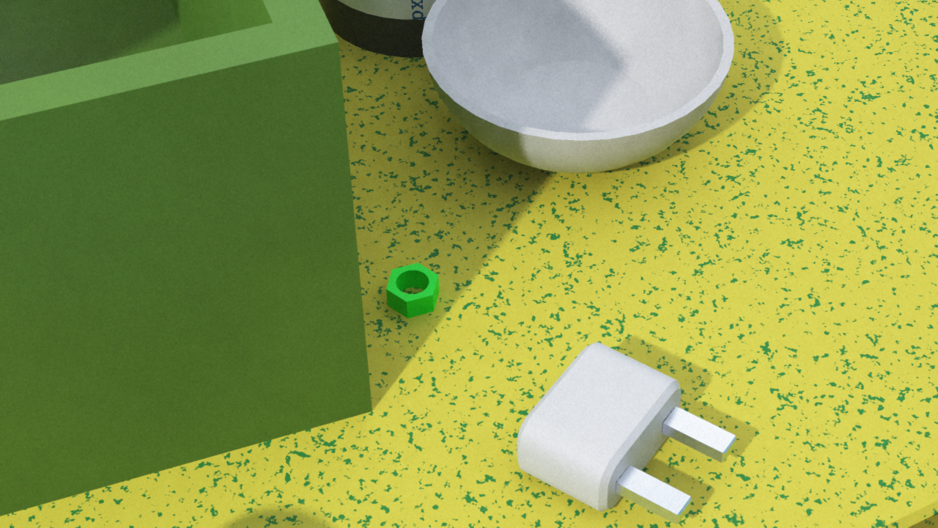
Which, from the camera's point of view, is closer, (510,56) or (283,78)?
(283,78)

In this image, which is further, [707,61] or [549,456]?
[707,61]

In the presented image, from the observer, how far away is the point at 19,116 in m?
0.347

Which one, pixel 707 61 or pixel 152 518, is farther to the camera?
pixel 707 61

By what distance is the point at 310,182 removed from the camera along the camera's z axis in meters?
0.386

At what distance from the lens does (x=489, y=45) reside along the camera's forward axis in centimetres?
53.1

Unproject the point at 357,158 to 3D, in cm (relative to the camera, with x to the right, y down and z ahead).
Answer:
(-3.3, -3.1, 51.5)

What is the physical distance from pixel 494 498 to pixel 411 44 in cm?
17.3

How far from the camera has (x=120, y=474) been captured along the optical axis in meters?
0.431

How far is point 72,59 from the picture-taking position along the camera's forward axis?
0.545m

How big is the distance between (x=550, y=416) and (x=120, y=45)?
0.211 meters

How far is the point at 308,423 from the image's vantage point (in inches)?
17.40

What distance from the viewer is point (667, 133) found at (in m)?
0.479

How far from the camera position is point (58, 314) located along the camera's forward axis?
38.7cm

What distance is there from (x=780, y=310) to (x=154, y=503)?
172 mm

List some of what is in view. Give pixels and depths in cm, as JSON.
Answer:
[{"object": "bowl", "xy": [577, 75], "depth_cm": 53.3}, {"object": "charger", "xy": [612, 433], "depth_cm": 41.6}]

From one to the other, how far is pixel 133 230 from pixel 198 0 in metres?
0.128

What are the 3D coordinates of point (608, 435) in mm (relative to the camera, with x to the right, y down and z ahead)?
(33, 41, 415)
